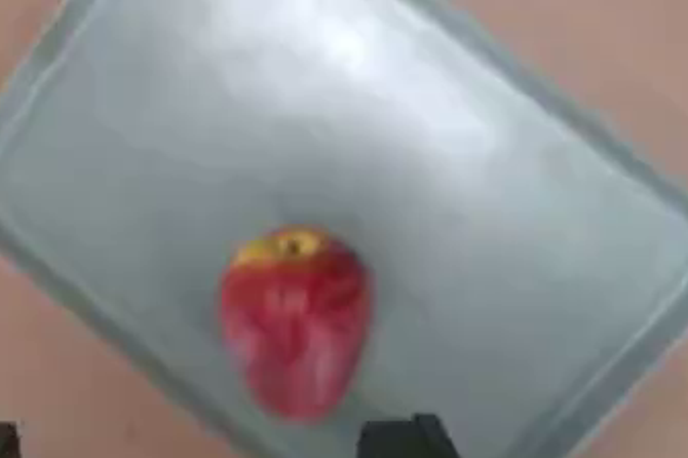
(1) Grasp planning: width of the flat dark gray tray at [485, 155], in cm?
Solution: Somewhere near 25.4 cm.
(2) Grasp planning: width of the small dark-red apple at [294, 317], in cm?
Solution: Somewhere near 7.1 cm.
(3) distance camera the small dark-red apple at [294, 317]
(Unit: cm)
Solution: The depth is 35.9 cm.
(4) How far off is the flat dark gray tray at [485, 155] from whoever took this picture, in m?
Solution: Its depth is about 0.399 m.
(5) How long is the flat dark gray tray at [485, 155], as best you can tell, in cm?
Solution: 35.6 cm.
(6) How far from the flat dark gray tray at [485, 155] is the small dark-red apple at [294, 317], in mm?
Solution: roughly 130 mm
